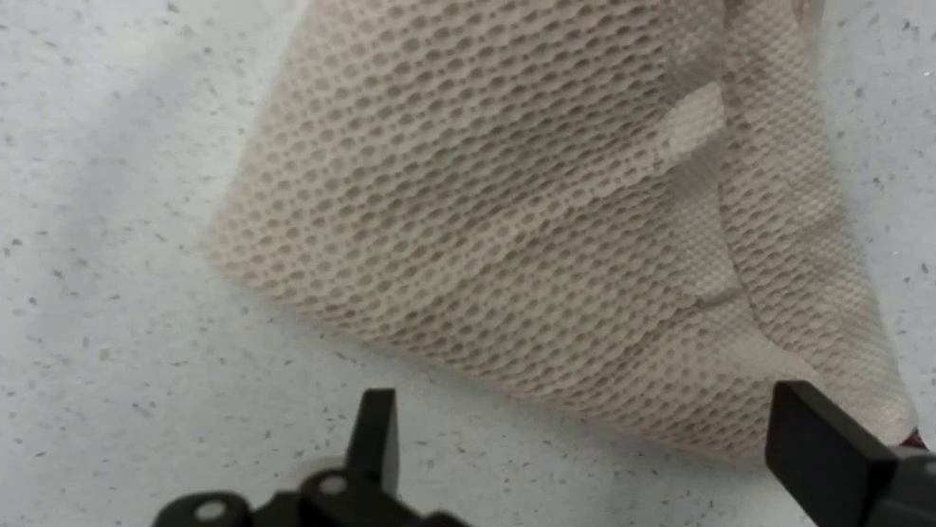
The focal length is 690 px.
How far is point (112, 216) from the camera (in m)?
0.215
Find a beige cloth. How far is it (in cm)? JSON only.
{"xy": [534, 200], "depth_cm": 19.8}
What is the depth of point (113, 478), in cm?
25.8
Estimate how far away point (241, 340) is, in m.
0.236
